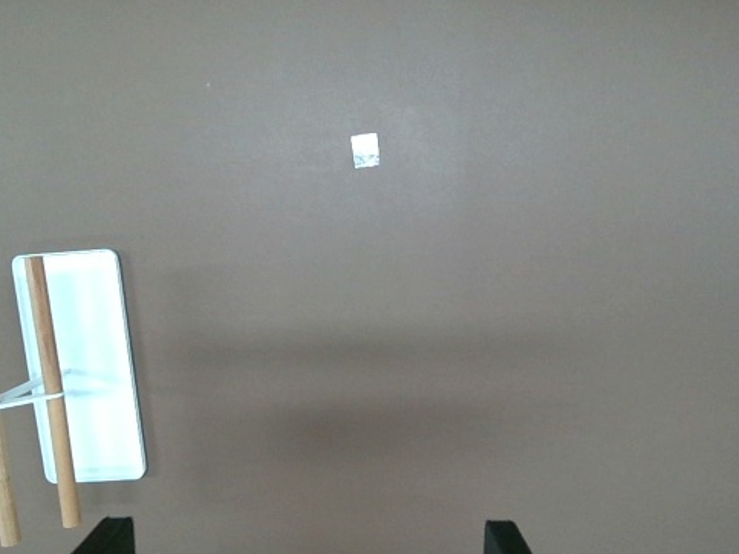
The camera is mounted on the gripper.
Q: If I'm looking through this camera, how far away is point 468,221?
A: 58.1 cm
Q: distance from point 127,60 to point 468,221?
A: 36.1 cm
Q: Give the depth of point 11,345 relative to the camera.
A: 59.3 cm
